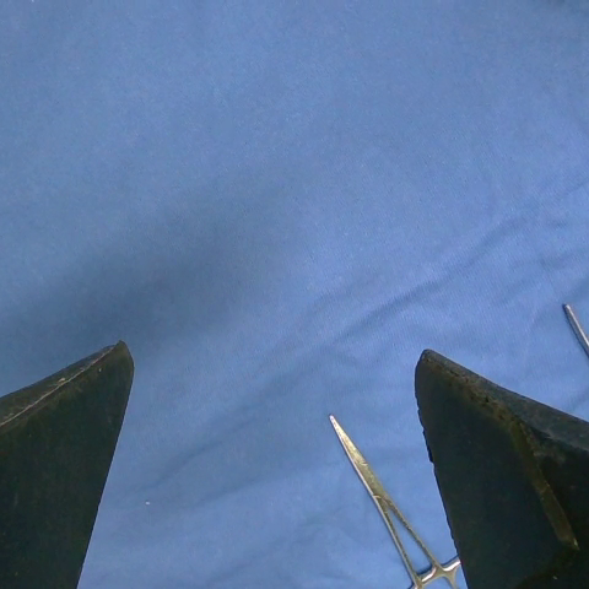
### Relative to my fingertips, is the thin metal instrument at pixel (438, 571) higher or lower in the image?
lower

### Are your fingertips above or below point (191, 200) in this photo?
below

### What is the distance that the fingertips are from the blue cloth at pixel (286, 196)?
4.2 inches

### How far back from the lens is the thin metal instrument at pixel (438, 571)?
11.5 inches

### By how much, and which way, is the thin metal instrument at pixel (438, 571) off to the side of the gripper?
4.0 inches right

